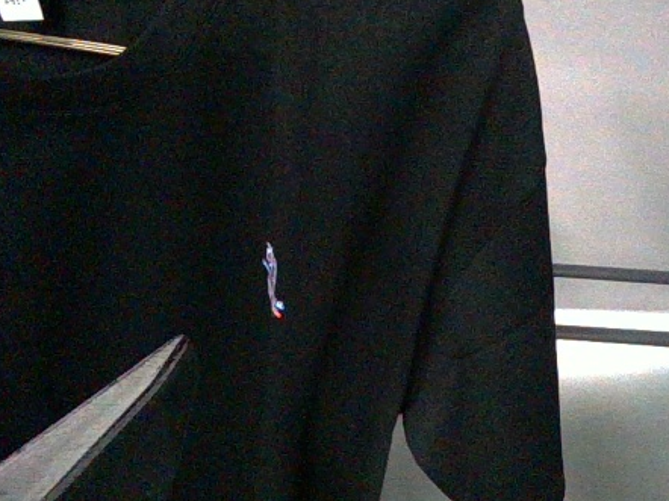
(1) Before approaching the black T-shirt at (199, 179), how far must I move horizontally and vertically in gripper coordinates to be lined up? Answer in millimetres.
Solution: left 92 mm and down 42 mm
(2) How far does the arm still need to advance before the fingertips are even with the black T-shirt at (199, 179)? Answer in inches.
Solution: 6.8 in
